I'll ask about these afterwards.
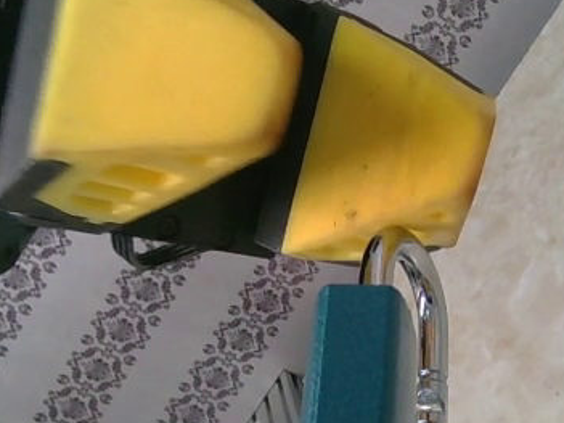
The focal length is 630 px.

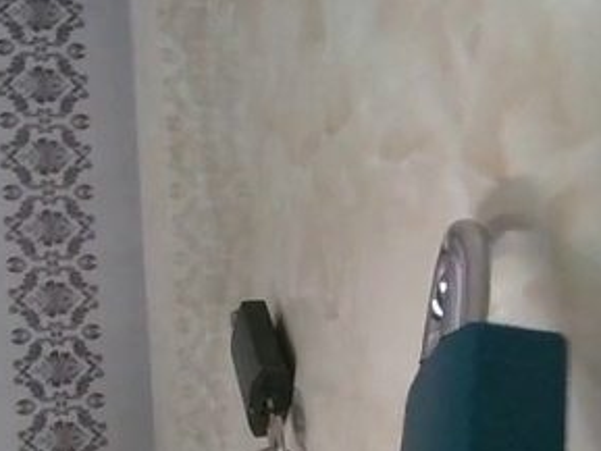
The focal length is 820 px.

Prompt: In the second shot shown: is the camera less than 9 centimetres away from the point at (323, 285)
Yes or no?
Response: No

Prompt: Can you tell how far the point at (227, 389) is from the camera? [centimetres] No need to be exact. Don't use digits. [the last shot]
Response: Thirty-four centimetres

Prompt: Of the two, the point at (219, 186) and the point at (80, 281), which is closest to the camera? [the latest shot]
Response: The point at (219, 186)

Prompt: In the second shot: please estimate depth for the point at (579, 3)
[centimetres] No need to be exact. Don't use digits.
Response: Ten centimetres

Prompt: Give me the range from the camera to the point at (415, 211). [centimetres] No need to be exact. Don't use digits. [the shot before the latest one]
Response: Twelve centimetres

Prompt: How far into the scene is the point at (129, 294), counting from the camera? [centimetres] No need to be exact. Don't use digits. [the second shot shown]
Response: Seventy-four centimetres

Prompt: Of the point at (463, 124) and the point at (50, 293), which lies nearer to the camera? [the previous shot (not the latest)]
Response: The point at (463, 124)

